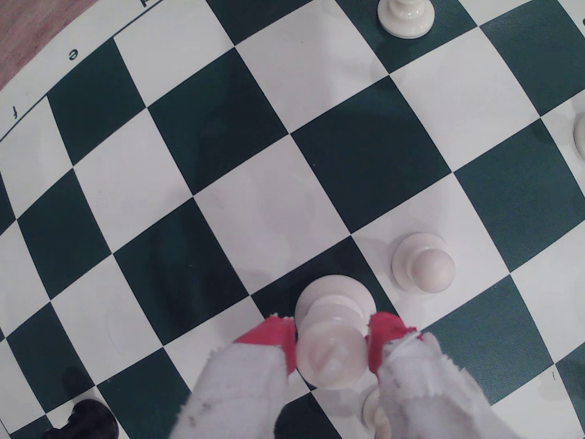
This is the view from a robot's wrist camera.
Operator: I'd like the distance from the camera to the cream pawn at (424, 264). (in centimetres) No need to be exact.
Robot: approximately 12 centimetres
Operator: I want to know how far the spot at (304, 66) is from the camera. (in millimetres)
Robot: approximately 156 millimetres
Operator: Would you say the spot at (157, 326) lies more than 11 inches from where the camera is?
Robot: no
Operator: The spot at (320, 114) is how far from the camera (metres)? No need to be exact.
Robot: approximately 0.16 metres
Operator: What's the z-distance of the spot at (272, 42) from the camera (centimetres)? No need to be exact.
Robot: approximately 16 centimetres
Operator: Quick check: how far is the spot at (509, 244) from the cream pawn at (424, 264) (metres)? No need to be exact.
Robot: approximately 0.04 metres
